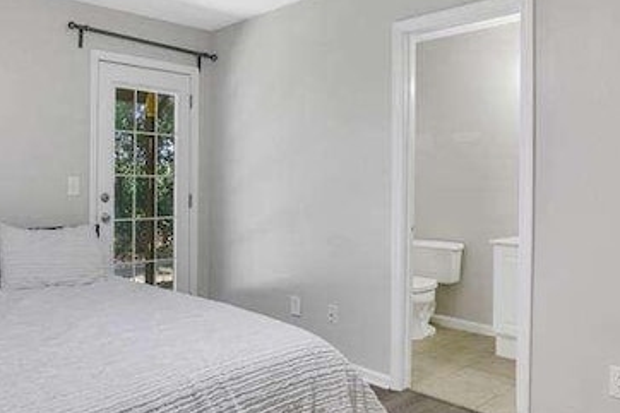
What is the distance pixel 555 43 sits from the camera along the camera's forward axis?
2.76m

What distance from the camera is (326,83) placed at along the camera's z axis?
3.66 m

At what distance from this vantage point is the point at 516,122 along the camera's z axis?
15.2 feet

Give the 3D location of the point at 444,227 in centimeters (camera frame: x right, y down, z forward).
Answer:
(111, 17, 504)

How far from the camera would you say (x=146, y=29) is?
13.0ft

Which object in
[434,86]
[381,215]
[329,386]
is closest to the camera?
[329,386]

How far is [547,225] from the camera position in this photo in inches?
110

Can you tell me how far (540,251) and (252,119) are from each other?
7.08 feet

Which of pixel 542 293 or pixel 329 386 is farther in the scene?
pixel 542 293

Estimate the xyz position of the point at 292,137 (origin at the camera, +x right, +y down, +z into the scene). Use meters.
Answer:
(-0.14, -0.47, 3.86)

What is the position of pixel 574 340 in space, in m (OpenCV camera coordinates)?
(1.15, 0.59, 2.74)

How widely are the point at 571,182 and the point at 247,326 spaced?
1.60 m

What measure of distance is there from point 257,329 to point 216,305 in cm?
43

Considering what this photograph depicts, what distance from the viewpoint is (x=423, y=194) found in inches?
202

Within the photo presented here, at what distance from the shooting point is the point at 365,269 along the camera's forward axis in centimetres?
350

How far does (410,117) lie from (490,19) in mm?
648

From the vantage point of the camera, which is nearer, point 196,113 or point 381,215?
point 381,215

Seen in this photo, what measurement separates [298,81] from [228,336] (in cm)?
222

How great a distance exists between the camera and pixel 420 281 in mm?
4359

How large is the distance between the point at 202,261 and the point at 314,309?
1133 millimetres

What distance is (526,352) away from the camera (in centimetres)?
286

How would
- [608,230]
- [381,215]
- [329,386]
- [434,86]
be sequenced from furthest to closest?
1. [434,86]
2. [381,215]
3. [608,230]
4. [329,386]

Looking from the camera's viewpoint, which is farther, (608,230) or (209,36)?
(209,36)
